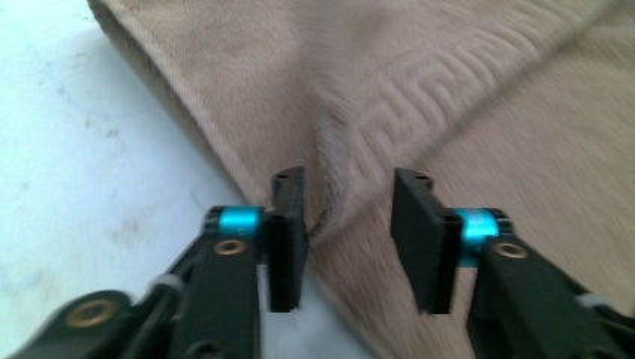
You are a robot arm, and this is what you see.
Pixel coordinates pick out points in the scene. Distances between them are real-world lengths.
### distance from the point at (107, 313) to the point at (184, 189)?
3.7 inches

### Would you say the point at (487, 278) or the point at (138, 112) is farther from the camera?
the point at (138, 112)

### which is deeper the point at (292, 144) or the point at (107, 313)
the point at (292, 144)

